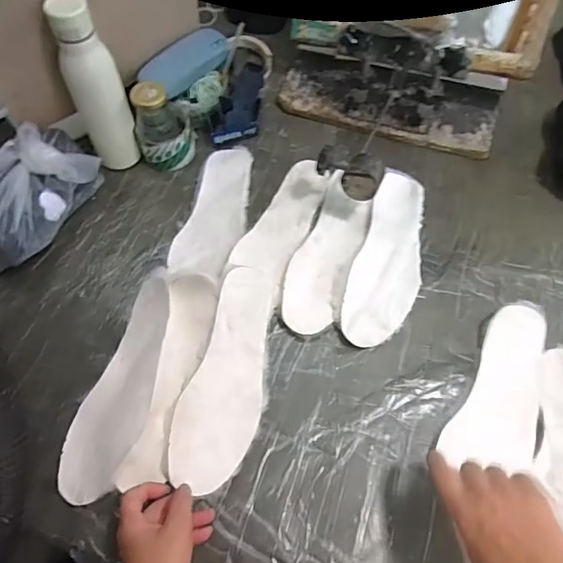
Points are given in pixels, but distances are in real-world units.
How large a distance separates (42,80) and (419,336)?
0.60 m

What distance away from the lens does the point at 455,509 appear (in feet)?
1.30

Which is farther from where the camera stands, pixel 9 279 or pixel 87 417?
pixel 9 279

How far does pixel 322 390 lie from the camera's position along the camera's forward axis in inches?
22.64

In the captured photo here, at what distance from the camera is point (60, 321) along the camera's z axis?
0.62m

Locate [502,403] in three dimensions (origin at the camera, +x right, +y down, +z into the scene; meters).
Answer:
(0.251, 0.138, 0.539)

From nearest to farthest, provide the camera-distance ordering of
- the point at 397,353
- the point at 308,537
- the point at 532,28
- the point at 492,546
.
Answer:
the point at 492,546 → the point at 308,537 → the point at 397,353 → the point at 532,28

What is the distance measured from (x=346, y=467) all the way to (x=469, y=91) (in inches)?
24.88

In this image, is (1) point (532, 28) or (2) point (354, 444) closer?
(2) point (354, 444)

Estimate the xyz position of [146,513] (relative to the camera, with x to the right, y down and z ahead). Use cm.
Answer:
(-13.5, 23.1, 47.3)

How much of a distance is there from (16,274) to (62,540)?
34.8cm

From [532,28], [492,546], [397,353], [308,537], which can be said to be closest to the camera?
[492,546]

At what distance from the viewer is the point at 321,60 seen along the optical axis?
2.648 ft

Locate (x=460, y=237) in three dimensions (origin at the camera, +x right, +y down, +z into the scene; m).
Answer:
(0.253, -0.062, 0.672)

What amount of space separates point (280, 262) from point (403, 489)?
0.31 metres

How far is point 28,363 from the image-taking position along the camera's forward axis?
59.3 cm

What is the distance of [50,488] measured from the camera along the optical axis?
0.51m

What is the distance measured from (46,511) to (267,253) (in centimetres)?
38.5

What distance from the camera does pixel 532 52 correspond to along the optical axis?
0.67m

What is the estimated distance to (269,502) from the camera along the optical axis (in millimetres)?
514

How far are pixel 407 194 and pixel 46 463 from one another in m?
0.57

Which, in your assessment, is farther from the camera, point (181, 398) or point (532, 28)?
point (532, 28)

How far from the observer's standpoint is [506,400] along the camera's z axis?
540mm
